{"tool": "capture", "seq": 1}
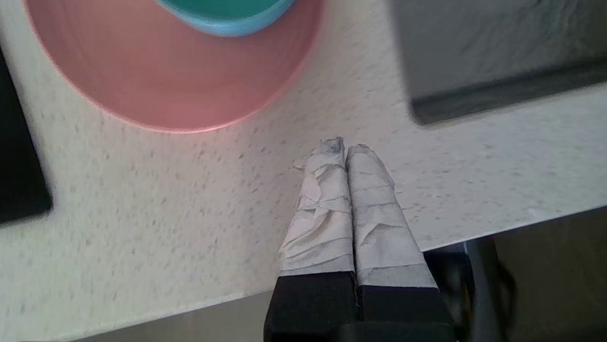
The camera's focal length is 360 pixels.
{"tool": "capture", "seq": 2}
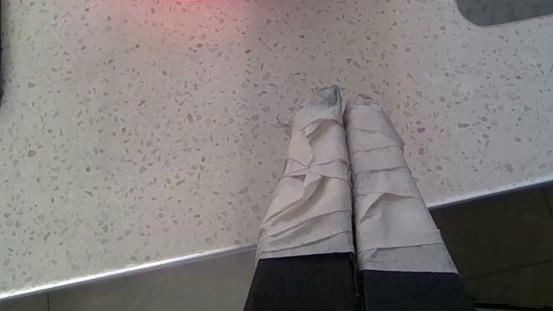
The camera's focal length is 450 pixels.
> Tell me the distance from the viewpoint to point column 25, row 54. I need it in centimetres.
approx. 29.0 centimeters
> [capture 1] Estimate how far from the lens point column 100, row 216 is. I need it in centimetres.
approx. 29.1 centimeters
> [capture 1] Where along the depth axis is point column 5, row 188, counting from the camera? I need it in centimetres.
approx. 28.0 centimeters
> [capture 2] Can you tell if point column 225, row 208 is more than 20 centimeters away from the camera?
yes
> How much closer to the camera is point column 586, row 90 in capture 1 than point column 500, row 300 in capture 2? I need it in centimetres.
78.8 centimeters
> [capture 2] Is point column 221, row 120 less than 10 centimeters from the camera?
no
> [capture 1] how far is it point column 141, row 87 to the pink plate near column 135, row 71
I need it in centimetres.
approx. 1.3 centimeters
